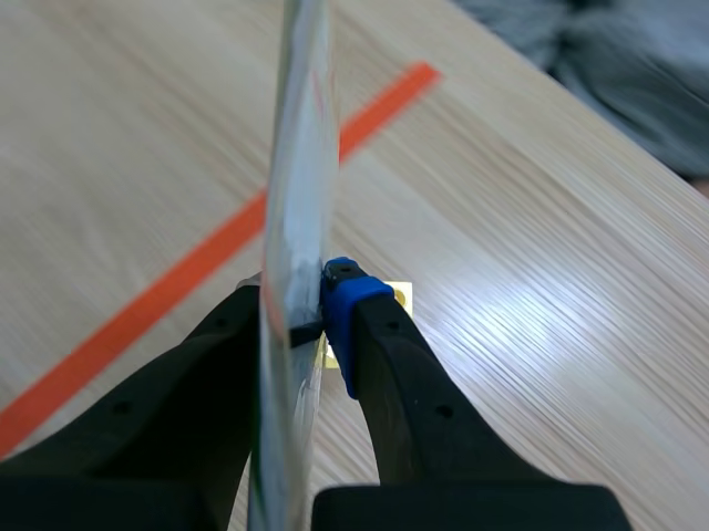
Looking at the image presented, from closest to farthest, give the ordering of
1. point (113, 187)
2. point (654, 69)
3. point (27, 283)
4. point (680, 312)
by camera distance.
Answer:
point (27, 283), point (113, 187), point (680, 312), point (654, 69)

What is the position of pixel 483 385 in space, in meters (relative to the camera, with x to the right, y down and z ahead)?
(0.075, 0.075, 0.266)

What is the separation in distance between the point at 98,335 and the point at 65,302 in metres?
0.03

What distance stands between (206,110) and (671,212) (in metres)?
0.35

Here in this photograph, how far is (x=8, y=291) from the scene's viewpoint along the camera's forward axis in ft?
0.81

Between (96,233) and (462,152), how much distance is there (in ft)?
0.82

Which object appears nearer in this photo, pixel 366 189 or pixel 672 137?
pixel 366 189

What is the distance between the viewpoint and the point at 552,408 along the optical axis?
0.27 metres

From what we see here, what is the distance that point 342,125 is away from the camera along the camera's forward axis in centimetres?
31.1

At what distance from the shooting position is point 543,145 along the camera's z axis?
0.33 metres

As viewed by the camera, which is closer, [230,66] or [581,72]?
[230,66]

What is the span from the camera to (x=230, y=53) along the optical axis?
31.8cm

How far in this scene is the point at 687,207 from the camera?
12.92 inches

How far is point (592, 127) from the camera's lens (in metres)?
0.34

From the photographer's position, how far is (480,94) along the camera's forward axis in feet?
1.10

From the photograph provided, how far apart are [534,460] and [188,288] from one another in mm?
231

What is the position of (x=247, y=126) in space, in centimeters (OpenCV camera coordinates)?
(-7.9, -9.5, 30.1)

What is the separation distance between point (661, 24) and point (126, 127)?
54.6 cm

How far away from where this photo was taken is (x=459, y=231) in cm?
29.7

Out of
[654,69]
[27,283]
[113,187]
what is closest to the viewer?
[27,283]

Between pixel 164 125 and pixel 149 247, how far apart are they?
8.8 cm

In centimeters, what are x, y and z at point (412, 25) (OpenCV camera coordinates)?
(4.2, -19.4, 35.0)

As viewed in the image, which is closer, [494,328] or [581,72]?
[494,328]
